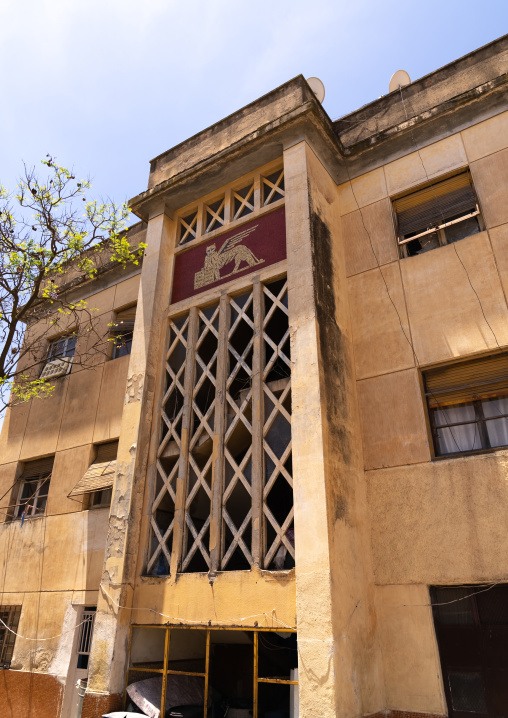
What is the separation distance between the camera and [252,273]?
352 inches

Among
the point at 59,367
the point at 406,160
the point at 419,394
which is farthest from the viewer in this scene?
the point at 59,367

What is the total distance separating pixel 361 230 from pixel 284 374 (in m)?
3.06

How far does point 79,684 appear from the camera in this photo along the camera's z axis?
30.3 feet

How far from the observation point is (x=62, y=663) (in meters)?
9.45

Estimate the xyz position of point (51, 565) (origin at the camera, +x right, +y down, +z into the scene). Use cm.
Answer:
(-418, 427, 1054)

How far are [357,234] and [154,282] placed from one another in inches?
156

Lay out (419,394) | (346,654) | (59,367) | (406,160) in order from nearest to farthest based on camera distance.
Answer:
(346,654) → (419,394) → (406,160) → (59,367)

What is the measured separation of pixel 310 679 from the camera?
5.77m

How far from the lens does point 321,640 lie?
583cm

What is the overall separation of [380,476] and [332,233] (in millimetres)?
4273

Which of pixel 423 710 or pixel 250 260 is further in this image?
pixel 250 260

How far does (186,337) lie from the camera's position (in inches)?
379

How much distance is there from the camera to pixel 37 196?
9.20 m

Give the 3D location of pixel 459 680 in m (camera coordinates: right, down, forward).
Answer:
(2.46, 3.85, 6.12)

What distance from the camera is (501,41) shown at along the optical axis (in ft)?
28.9

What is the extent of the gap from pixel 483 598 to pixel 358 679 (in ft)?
5.96

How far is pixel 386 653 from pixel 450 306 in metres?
4.90

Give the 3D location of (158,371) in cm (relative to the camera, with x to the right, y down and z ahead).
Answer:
(-177, 23, 944)

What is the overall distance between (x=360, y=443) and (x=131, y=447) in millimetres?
3834

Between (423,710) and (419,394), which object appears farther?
(419,394)

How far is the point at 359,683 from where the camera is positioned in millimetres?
6004

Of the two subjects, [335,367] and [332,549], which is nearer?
[332,549]
